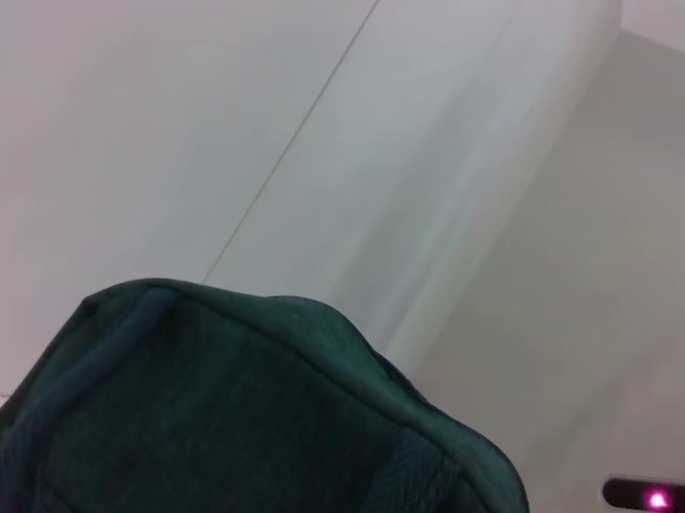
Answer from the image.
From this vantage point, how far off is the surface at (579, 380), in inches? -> ~58.0 inches
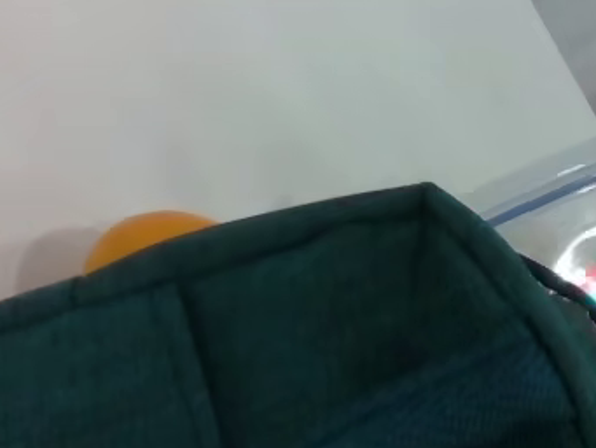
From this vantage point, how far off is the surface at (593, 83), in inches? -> ~59.2 inches
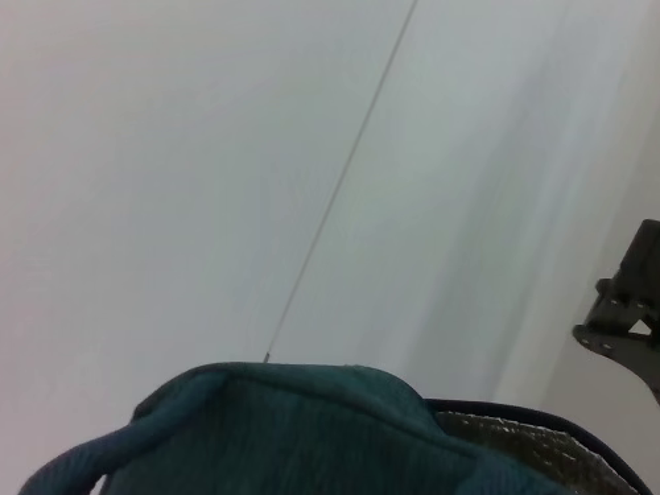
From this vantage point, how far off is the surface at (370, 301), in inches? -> ~32.2 inches
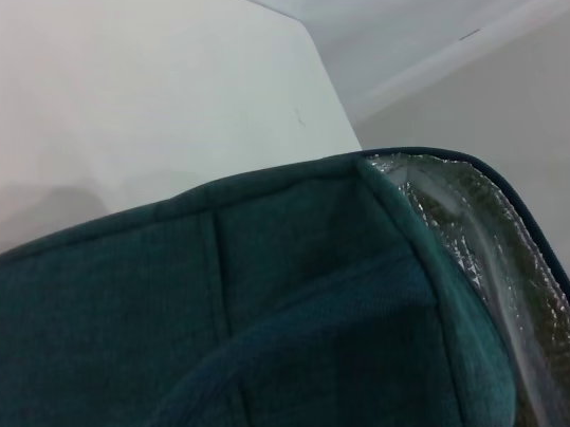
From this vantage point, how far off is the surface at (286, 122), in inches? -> ~25.6 inches
